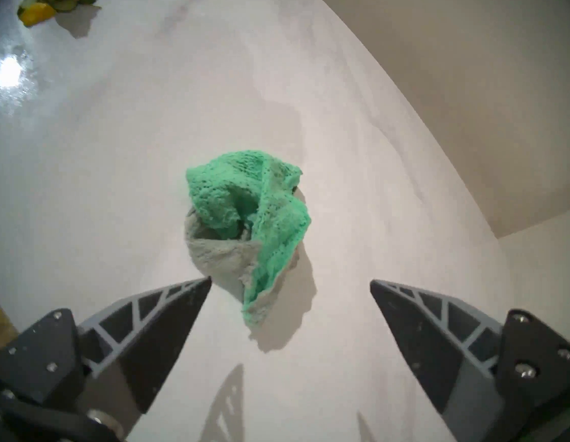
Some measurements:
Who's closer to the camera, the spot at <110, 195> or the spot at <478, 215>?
Comparing the spot at <110, 195> and the spot at <478, 215>, the smaller distance from the camera belongs to the spot at <110, 195>.
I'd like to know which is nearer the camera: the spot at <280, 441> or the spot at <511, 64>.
From the camera's viewpoint, the closer of the spot at <280, 441> and the spot at <511, 64> is the spot at <280, 441>.
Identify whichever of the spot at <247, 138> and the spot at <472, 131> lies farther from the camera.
Of the spot at <247, 138> and the spot at <472, 131>, the one farther from the camera is the spot at <472, 131>.
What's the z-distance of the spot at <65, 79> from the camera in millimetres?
The distance between the lens and the spot at <65, 79> is 155 mm.
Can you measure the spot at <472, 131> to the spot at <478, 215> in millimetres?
The vector from the spot at <472, 131> to the spot at <478, 215> has a length of 332 mm.
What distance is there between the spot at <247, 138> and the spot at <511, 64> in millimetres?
The spot at <511, 64> lies at a distance from the spot at <247, 138> of about 892 mm.
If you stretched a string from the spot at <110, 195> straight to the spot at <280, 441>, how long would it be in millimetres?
The direct distance between the spot at <110, 195> and the spot at <280, 441> works out to 202 mm.
